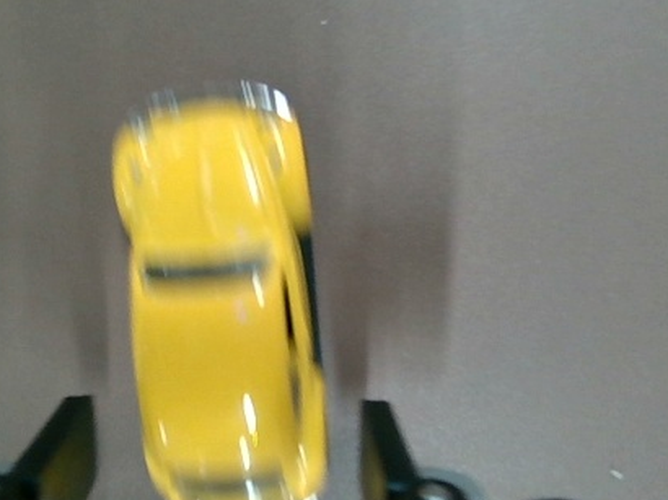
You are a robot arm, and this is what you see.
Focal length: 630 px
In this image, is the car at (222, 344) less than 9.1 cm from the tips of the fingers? Yes
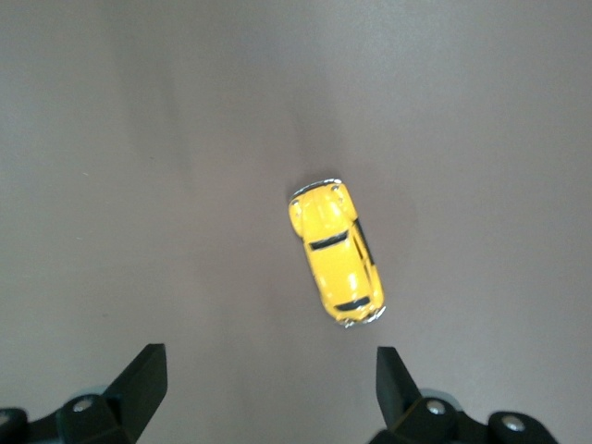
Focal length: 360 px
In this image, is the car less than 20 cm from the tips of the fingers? Yes
